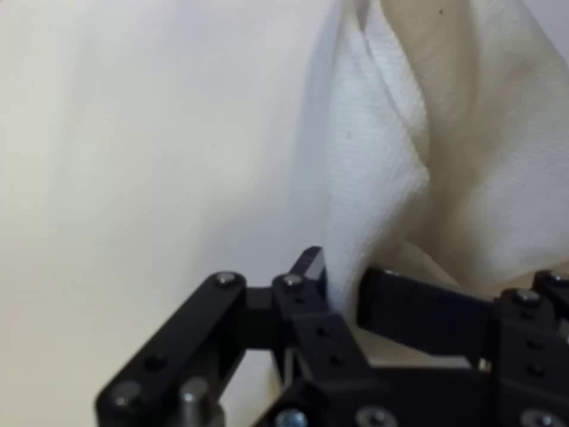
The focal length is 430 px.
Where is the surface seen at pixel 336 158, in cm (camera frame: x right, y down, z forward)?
(1.6, -1.8, 14.1)

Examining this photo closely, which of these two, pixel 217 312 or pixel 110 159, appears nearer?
pixel 217 312

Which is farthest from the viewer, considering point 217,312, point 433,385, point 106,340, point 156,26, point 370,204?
point 106,340

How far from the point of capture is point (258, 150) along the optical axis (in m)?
0.207

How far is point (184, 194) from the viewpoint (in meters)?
0.211

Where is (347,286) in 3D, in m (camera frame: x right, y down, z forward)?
(0.020, 0.023, 0.138)

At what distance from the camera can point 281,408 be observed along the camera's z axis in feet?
0.274

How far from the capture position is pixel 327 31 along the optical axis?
198 mm

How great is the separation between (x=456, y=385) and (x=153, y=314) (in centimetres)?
16.5

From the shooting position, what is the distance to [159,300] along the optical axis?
220 millimetres

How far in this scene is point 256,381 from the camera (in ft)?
0.749

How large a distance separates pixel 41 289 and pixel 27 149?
72mm

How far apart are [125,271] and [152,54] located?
107 mm

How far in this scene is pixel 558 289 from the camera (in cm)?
12.7

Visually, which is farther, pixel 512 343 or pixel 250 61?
pixel 250 61

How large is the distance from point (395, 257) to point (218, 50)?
12.3 centimetres

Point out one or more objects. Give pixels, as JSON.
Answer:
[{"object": "cloth", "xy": [523, 178]}]

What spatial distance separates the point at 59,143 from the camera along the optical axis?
0.682 feet
